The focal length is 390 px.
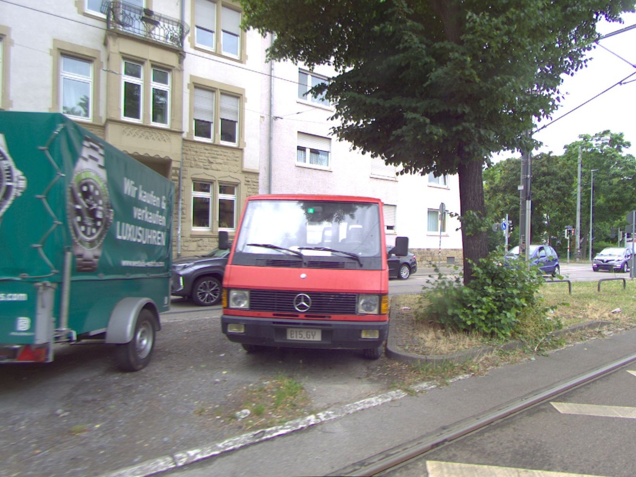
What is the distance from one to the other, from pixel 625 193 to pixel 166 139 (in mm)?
41129

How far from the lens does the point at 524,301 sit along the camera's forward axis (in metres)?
5.63

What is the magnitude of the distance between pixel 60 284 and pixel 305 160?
53.0 feet

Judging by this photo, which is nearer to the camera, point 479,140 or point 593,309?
point 479,140

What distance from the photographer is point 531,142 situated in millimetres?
6388

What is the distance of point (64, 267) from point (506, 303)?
528cm

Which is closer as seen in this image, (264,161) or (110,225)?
(110,225)

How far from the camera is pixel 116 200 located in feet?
14.3

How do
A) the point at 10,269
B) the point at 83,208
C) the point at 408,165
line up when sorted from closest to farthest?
the point at 10,269
the point at 83,208
the point at 408,165

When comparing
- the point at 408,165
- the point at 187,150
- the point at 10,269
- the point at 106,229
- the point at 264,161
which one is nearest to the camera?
the point at 10,269

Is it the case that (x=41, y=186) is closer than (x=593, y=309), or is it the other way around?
(x=41, y=186)

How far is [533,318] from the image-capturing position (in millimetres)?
5587

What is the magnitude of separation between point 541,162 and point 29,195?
146 feet

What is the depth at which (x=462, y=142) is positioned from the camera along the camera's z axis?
6.08m

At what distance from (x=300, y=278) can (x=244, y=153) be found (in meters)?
14.1

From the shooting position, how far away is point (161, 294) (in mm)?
5508

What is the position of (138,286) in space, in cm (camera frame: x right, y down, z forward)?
(-214, 55, 483)

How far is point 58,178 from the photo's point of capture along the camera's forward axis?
11.0 ft

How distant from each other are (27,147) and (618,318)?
350 inches

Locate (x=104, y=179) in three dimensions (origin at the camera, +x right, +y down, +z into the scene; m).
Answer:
(-2.13, -0.56, 4.08)

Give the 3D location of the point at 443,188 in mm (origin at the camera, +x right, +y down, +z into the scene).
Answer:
(7957, -3059, 24319)

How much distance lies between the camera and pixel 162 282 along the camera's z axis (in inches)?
216

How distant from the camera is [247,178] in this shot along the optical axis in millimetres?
17140
